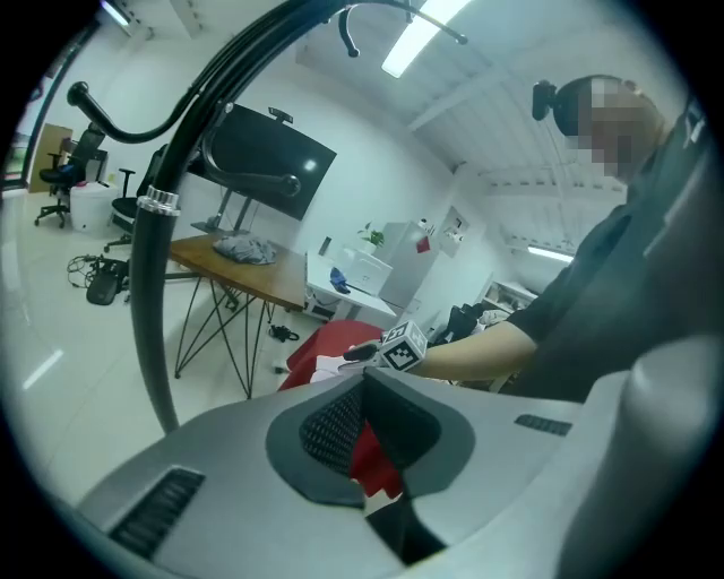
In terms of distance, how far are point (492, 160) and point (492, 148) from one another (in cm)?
20.0

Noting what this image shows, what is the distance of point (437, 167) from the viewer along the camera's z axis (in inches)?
78.56

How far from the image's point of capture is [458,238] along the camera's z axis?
2.283 meters

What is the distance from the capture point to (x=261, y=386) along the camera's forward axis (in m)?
0.940

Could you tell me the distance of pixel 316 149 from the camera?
121.4 centimetres

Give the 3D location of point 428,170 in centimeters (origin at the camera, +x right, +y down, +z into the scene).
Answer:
(86.2, -156.4, 196.8)

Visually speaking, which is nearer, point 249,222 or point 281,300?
point 281,300

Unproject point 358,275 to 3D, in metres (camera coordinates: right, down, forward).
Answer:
(-0.042, -0.070, 1.146)

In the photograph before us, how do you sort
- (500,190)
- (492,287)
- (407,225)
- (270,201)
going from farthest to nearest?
(492,287), (500,190), (407,225), (270,201)

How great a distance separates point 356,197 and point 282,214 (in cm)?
85.4

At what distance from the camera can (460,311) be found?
238.7 centimetres

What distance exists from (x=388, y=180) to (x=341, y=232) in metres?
0.873

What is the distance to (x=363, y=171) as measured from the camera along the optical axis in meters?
1.754

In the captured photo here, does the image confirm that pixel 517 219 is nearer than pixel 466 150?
No

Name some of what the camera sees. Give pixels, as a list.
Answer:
- pole [153, 295]

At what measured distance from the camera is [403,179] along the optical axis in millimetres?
1917

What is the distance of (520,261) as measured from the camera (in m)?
3.148

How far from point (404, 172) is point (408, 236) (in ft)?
3.311
